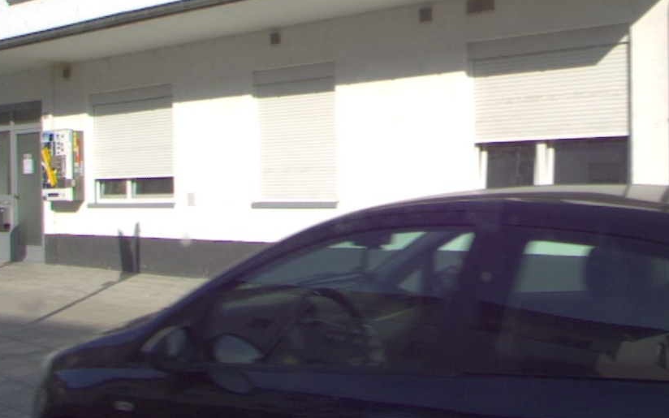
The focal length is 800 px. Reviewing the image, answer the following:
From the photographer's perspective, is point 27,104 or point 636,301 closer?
point 636,301

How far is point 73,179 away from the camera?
12409mm

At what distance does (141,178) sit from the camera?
11972mm

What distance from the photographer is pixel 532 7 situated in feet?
25.0

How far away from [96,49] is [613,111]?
741cm

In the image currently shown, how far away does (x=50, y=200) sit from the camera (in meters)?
13.1

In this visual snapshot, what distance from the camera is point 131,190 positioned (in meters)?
12.1

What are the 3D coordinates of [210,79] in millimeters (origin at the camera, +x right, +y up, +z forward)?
(-1599, 1647, 10743)

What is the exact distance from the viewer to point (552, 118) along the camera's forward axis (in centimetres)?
765

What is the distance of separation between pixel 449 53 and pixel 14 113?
334 inches

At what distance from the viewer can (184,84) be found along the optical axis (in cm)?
1108

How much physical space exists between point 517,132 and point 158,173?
18.6 feet

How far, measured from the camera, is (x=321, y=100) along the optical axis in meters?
9.58

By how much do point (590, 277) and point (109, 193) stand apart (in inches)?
416

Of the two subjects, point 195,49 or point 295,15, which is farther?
point 195,49

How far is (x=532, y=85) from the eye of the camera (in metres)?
7.78

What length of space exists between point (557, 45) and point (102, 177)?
7.51 m

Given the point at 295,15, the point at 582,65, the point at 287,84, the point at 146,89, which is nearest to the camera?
the point at 582,65

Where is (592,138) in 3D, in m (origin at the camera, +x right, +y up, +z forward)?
(2.47, 0.65, 7.36)

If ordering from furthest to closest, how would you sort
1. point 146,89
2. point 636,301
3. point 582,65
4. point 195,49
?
point 146,89 → point 195,49 → point 582,65 → point 636,301

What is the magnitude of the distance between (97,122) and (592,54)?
7905 mm

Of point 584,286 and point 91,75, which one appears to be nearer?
point 584,286

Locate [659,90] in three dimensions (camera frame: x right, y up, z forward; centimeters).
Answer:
(292, 102, 685)
